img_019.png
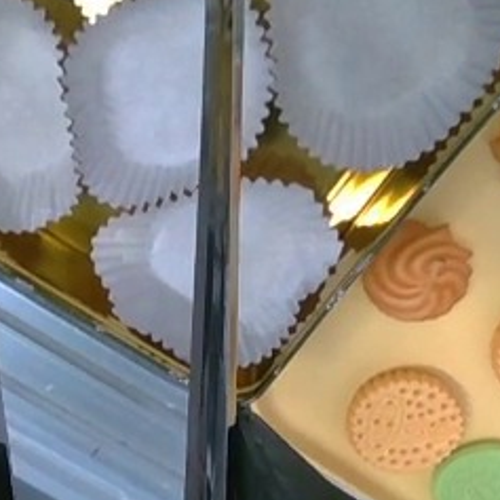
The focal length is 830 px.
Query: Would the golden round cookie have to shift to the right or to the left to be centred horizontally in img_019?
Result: Left.
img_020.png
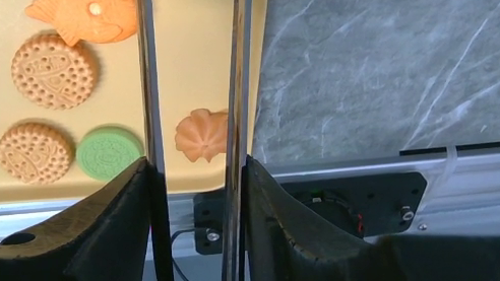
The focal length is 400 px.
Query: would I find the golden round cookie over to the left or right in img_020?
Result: Left.
